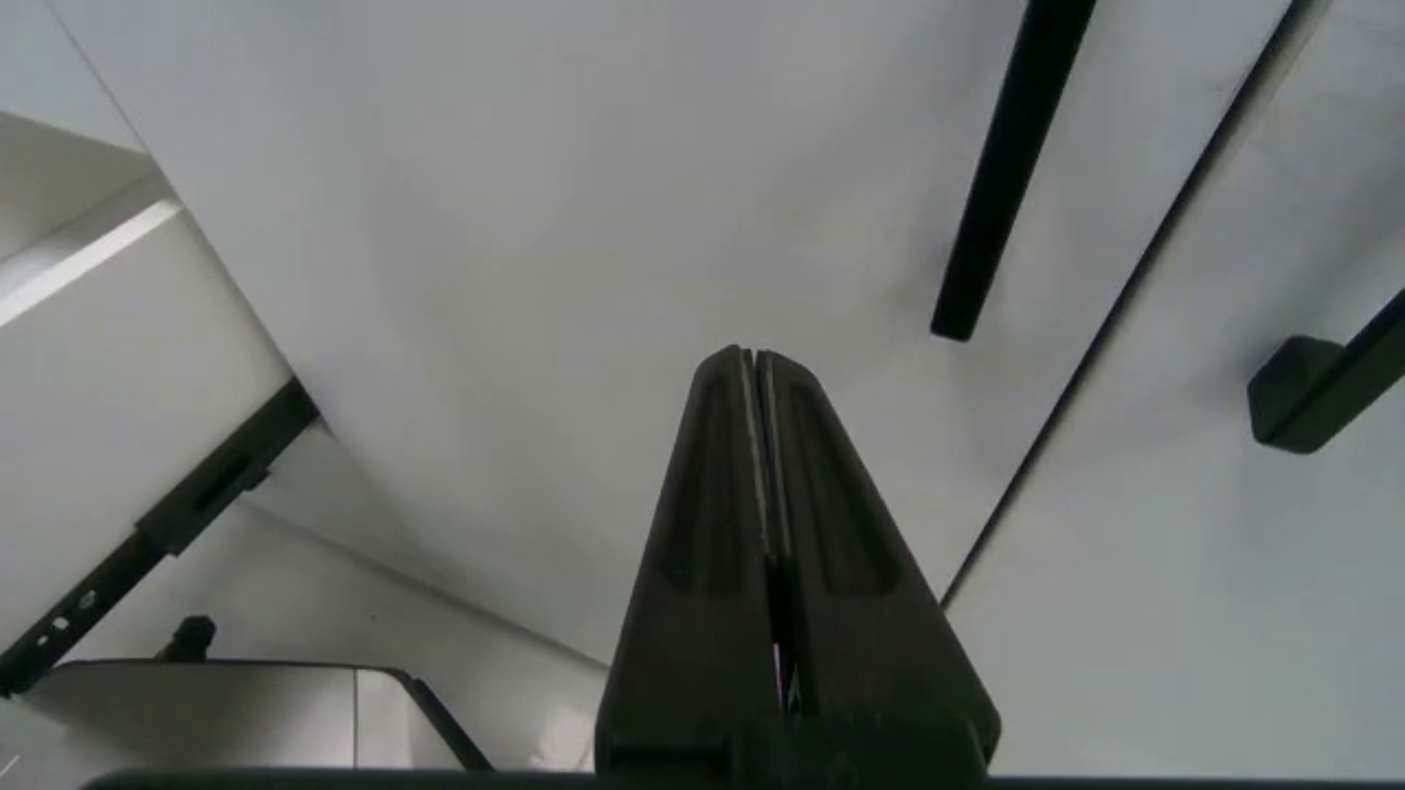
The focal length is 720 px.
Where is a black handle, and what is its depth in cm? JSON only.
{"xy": [1320, 380], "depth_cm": 14.7}
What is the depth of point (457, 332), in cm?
29.3
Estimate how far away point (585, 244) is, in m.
0.225
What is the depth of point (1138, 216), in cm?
15.3
